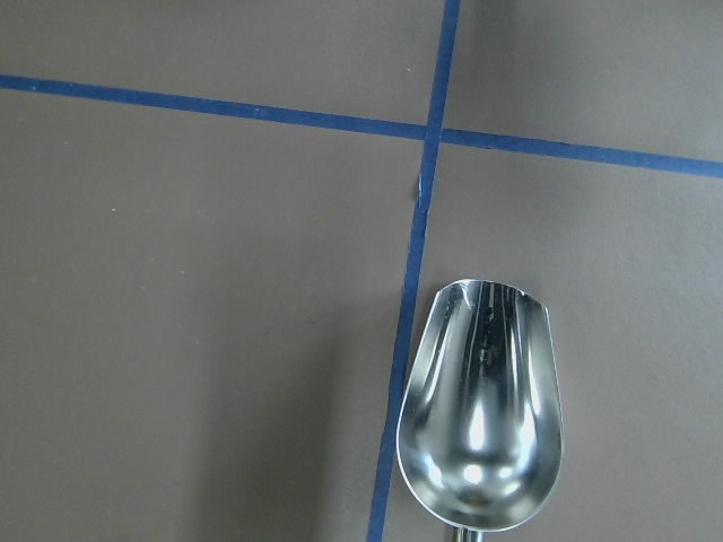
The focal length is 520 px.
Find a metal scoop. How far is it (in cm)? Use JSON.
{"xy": [482, 419], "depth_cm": 33.1}
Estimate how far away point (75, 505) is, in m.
0.364
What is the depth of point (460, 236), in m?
0.353
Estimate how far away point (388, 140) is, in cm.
35.9
